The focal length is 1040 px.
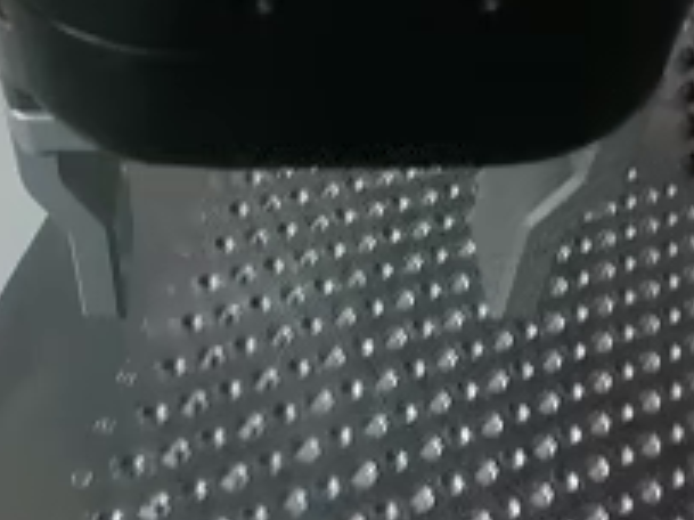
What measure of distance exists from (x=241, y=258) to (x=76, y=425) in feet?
0.315

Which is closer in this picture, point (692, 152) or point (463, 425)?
point (463, 425)

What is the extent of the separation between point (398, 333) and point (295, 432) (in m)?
0.062

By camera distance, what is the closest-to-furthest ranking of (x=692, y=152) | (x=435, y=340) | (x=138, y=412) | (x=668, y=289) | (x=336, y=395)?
(x=138, y=412)
(x=336, y=395)
(x=435, y=340)
(x=668, y=289)
(x=692, y=152)

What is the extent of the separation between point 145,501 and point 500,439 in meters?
0.131

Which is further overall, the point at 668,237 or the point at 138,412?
the point at 668,237

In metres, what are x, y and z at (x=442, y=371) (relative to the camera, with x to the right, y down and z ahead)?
(0.034, 0.040, 0.378)

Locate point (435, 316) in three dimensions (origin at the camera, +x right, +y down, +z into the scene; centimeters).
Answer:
(3.3, 2.1, 39.3)

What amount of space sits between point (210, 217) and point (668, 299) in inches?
7.71

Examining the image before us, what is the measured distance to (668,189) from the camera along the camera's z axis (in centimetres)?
50.1

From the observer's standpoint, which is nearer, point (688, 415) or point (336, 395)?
point (336, 395)

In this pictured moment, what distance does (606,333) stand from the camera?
421 mm

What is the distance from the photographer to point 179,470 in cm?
31.1

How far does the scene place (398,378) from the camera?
1.207 ft

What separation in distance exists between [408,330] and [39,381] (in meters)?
0.138

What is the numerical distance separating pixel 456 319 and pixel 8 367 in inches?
6.72

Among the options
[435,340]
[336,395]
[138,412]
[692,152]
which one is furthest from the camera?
[692,152]

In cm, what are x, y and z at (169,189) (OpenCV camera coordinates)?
(-6.7, -2.6, 38.5)

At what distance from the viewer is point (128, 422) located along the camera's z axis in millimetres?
315

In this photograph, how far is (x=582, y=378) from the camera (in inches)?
15.78

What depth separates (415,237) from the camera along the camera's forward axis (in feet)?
1.368

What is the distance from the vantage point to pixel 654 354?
423mm

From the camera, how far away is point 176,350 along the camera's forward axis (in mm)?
338
